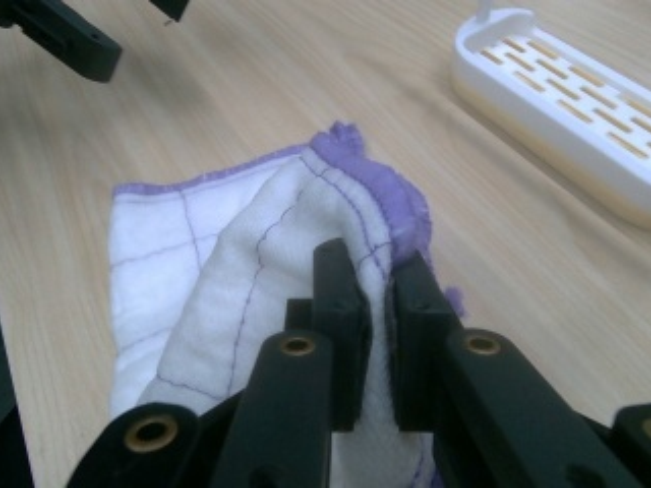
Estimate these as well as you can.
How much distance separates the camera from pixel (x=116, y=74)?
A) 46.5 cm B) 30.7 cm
B)

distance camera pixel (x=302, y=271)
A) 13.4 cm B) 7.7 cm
A)

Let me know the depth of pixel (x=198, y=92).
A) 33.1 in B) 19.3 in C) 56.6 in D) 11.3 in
D)

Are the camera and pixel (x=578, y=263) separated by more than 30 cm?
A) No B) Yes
A)

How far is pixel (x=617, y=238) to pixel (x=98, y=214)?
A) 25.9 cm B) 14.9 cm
A)

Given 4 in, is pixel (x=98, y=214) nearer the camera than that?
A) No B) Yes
A)

